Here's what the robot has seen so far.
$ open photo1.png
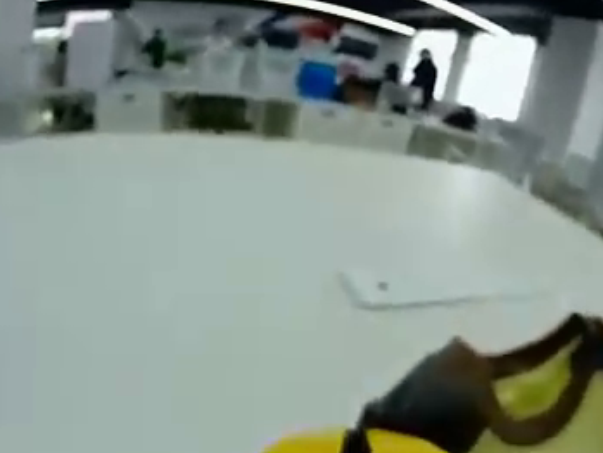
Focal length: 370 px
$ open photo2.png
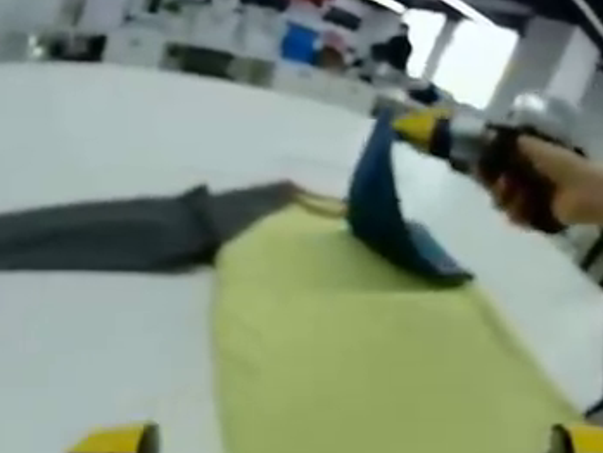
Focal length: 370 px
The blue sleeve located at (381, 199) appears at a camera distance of 420 mm.
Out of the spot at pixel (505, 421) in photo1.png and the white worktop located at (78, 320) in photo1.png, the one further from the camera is the white worktop located at (78, 320) in photo1.png.
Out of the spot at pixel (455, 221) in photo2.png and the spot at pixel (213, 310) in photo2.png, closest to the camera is the spot at pixel (213, 310) in photo2.png.
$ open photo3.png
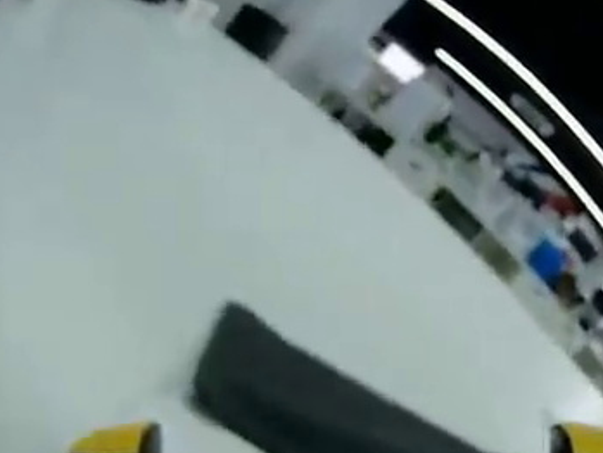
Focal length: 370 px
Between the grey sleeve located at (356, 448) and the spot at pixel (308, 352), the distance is 81 mm.
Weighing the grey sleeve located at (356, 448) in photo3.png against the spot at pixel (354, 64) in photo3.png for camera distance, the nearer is the grey sleeve located at (356, 448) in photo3.png.
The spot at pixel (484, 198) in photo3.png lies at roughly 2188 mm from the camera.
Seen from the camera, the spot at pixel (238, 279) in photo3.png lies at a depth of 284 mm.
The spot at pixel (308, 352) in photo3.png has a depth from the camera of 263 mm.
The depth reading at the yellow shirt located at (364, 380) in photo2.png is 273 mm.
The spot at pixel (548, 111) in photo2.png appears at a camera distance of 288 mm.
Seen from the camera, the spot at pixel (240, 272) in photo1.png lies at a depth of 309 mm.
